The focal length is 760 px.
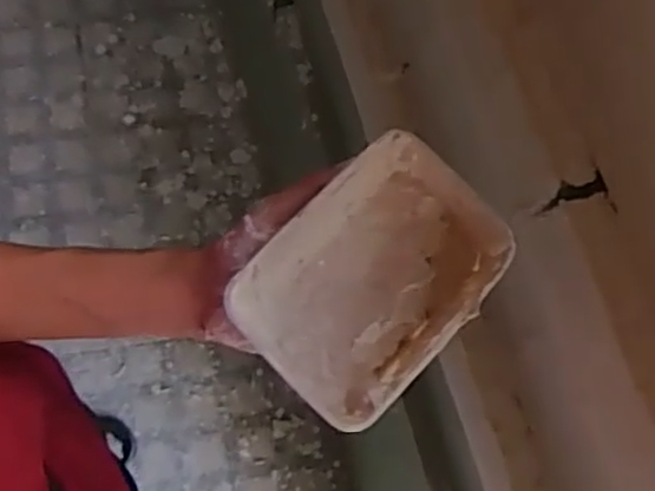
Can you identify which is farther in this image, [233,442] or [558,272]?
[233,442]

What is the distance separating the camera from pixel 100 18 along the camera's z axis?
67.86 inches

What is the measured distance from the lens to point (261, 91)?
1.850m

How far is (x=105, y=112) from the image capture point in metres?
1.672

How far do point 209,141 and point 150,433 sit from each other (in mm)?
648

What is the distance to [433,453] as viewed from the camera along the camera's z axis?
1052 millimetres

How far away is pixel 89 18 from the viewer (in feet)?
5.613

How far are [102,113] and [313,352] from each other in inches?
53.59

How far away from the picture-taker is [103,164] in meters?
1.646

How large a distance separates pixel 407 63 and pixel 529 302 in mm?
323

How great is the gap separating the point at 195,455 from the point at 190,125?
2.349 ft

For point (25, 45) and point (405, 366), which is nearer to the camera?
point (405, 366)

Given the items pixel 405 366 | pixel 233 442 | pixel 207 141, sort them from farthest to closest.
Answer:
pixel 207 141
pixel 233 442
pixel 405 366

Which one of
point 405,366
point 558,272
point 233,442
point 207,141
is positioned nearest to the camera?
point 405,366

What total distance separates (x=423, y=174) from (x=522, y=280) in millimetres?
338

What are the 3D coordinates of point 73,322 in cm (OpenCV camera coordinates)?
(-15.7, 4.8, 46.6)

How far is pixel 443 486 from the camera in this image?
1042mm

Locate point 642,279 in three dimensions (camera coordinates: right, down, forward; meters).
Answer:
(0.228, 0.024, 0.563)

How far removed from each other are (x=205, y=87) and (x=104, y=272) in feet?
4.318

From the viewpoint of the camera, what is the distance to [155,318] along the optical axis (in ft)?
1.551

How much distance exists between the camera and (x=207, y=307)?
0.472 meters

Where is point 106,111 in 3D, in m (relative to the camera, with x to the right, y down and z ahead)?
(-0.491, -0.298, 1.675)

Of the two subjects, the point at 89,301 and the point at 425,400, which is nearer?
the point at 89,301
